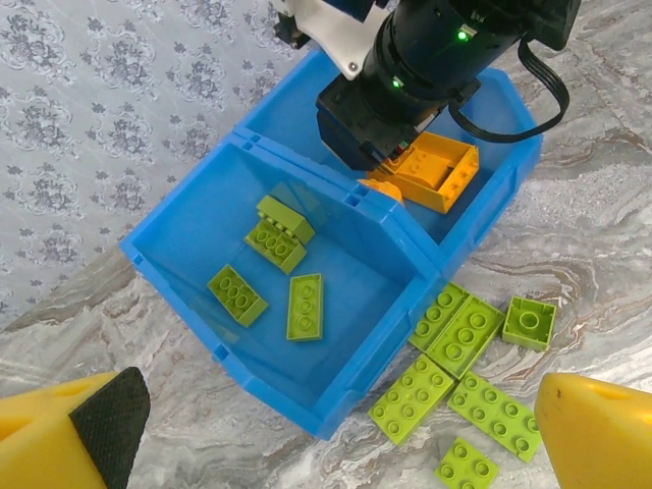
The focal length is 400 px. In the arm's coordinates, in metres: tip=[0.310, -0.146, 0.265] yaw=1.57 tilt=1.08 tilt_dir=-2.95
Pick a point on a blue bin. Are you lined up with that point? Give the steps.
Blue bin: at (385, 257)
Going straight down, the gripper lands at: (449, 473)
Offset right in the image ≈ -0.024 m
Offset up in the image ≈ 0.155 m
Image right, in the arm's axes = (cos(yaw), sin(yaw)) = (cos(1.57), sin(1.57)) = (0.001, 1.000)
Image up, in the arm's axes = (-sin(yaw), cos(yaw)) = (-1.000, 0.001)
Move = offset right × image right + offset up × image up = -0.024 × (0.001, 1.000) + 0.155 × (-1.000, 0.001) = (-0.155, -0.024) m
New position = tip + move = (0.310, -0.146) + (-0.155, -0.024) = (0.155, -0.170) m
Distance to move = √((-0.155)² + (-0.024)²) = 0.157 m
Lined up (within 0.02 m)? 0.157 ≥ 0.02, so no
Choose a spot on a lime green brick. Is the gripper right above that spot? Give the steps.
Lime green brick: at (227, 285)
Going straight down, the gripper lands at: (449, 473)
Offset right in the image ≈ -0.199 m
Offset up in the image ≈ 0.176 m
Image right, in the arm's axes = (cos(yaw), sin(yaw)) = (cos(1.57), sin(1.57)) = (0.001, 1.000)
Image up, in the arm's axes = (-sin(yaw), cos(yaw)) = (-1.000, 0.001)
Move = offset right × image right + offset up × image up = -0.199 × (0.001, 1.000) + 0.176 × (-1.000, 0.001) = (-0.176, -0.199) m
New position = tip + move = (0.310, -0.146) + (-0.176, -0.199) = (0.134, -0.345) m
Distance to move = √((-0.176)² + (-0.199)²) = 0.266 m
Lined up (within 0.02 m)? 0.266 ≥ 0.02, so no
